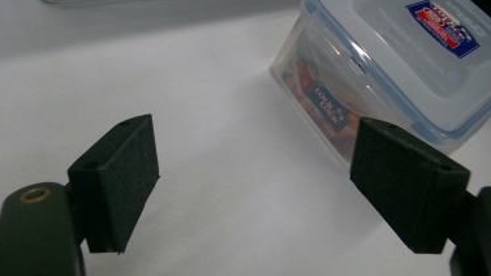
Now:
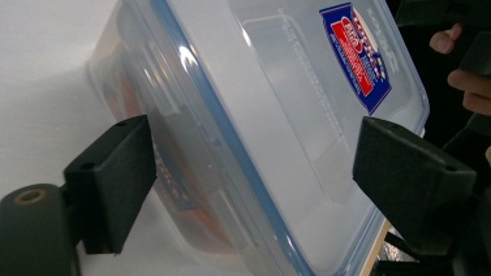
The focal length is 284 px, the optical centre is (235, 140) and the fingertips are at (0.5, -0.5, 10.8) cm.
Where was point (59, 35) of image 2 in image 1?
[256, 56]
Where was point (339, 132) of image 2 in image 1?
[433, 63]
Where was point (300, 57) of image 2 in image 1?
[397, 28]
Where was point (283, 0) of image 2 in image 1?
[380, 4]
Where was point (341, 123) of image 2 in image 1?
[434, 59]
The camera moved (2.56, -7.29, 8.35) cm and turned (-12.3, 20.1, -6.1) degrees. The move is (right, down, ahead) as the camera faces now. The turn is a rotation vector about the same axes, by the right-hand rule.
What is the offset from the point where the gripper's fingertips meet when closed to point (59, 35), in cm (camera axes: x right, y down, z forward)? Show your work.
Same point in image 1: (256, 56)
Lens distortion: small
With the camera's turn undone = (256, 56) rotated by (12.3, -20.1, 6.1) degrees = (165, -23)
Parallax in x = 165 - 59 = 106 px
Pixels from centre = 165 - 235 = -70 px
Depth = (focal length × move right - pixels from centre × move ahead) / parallax = (284 × 2.56 - (-70) × 8.35) / 106 = (727.04 - (-584.5)) / 106 = 1311.54 / 106 = 12.4 cm
Right of the camera = (x - centre x) × depth / focal length = (59 - 235) × 12.4 / 284 = -7.7 cm
Down from the camera = (y - centre y) × depth / focal length = (35 - 140) × 12.4 / 284 = -4.6 cm
From the fingertips = (right, down, depth) - fingertips = (-7.7, -4.6, 12.4) - (0.5, -0.5, 10.8) = (-8.2, -4.1, 1.6) cm
Is that point where the fingertips would close? no
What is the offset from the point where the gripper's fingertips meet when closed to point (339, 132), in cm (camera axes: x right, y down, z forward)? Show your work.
Same point in image 1: (433, 63)
Lens distortion: small
With the camera's turn undone = (433, 63) rotated by (12.3, -20.1, 6.1) degrees = (327, 26)
Parallax in y = 26 - 132 = -106 px
Pixels from centre = 26 - 140 = -114 px
Depth = (focal length × move down - pixels from centre × move ahead) / parallax = (284 × (-7.29) - (-114) × 8.35) / (-106) = (-2070.36 - (-951.9)) / (-106) = -1118.46 / (-106) = 10.6 cm
Right of the camera = (x - centre x) × depth / focal length = (339 - 235) × 10.6 / 284 = 3.9 cm
Down from the camera = (y - centre y) × depth / focal length = (132 - 140) × 10.6 / 284 = -0.3 cm
From the fingertips = (right, down, depth) - fingertips = (3.9, -0.3, 10.6) - (0.5, -0.5, 10.8) = (3.4, 0.2, -0.2) cm
Is that point where the fingertips would close? maybe
